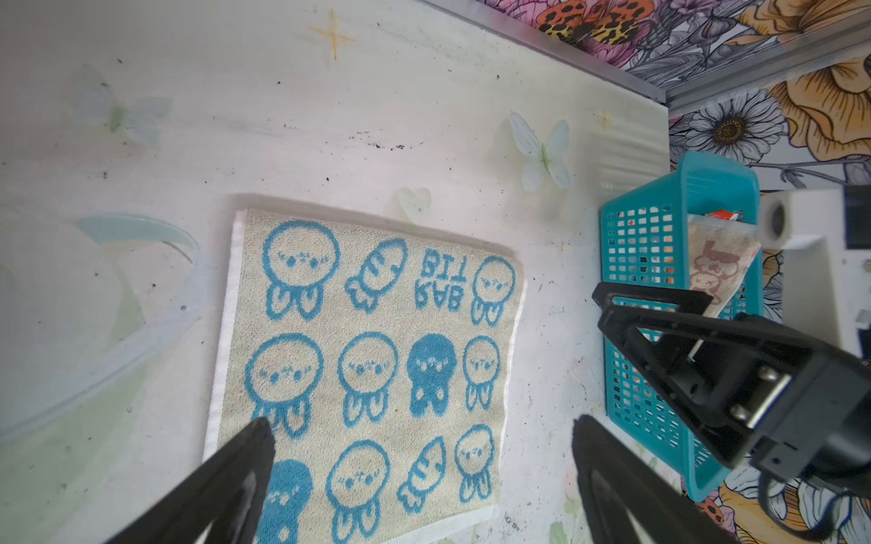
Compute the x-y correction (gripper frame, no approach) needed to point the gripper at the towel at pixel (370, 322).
Left 4.2 cm and down 6.5 cm

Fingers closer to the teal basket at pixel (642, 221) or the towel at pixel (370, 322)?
The towel

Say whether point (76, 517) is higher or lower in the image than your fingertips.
Lower

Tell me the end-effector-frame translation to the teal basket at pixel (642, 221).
Right 26.1 cm, down 3.4 cm and forward 27.7 cm

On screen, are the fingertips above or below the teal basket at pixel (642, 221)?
Below

